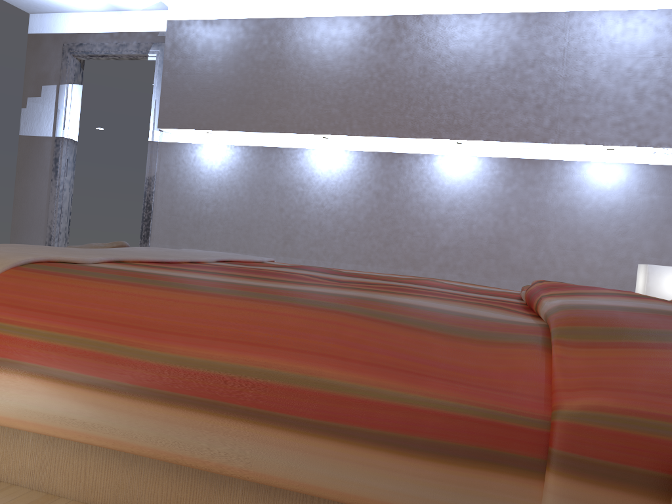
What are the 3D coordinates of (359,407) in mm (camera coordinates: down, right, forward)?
(279, 42, 1042)

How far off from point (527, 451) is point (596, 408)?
5.4 inches

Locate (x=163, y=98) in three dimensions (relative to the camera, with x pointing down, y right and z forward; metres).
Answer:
(-1.18, -1.33, 4.48)

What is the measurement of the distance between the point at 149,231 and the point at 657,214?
12.2ft

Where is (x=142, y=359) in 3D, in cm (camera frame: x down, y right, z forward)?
(22, -39, 116)

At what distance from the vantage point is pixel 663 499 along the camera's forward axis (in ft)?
2.87

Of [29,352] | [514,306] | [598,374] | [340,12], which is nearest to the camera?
[598,374]

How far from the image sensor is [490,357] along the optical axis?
3.51ft

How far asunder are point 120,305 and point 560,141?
3.14 m

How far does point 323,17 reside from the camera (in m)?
4.12

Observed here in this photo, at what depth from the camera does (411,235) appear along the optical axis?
163 inches

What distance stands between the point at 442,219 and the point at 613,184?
3.67 ft

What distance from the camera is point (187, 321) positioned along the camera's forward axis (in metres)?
1.20

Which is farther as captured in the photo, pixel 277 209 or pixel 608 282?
pixel 277 209

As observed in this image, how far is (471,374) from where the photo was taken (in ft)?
3.44

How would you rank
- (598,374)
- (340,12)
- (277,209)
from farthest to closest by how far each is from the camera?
(277,209)
(340,12)
(598,374)

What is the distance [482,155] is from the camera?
158 inches

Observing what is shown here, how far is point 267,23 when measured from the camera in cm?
424

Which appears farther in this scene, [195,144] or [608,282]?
[195,144]

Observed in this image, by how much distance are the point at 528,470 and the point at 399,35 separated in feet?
11.5

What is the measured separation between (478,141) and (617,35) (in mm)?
1029

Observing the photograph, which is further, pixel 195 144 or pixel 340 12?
pixel 195 144

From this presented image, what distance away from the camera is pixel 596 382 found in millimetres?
938
